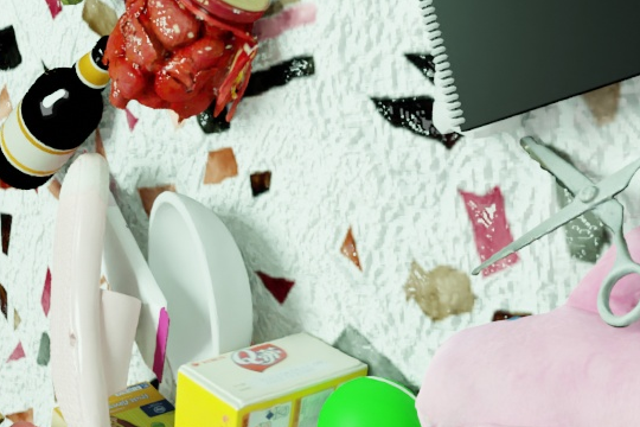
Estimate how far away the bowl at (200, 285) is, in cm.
74.7
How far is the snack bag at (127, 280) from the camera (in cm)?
82.7
